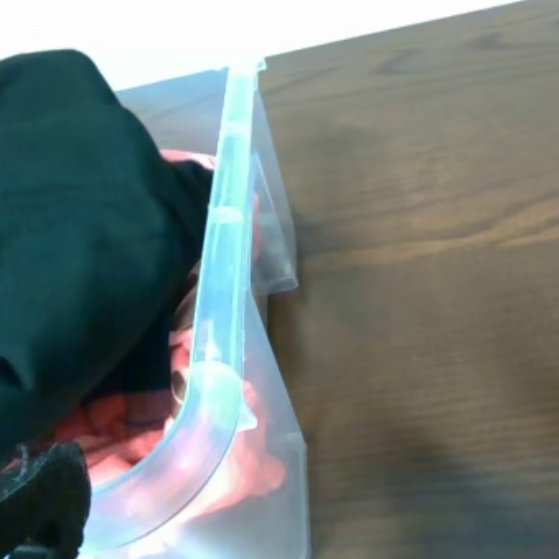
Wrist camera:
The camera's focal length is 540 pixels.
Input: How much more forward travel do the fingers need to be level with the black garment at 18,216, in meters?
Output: ~0.103 m
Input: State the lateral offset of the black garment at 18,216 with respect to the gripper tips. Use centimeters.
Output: 11.5 cm to the left
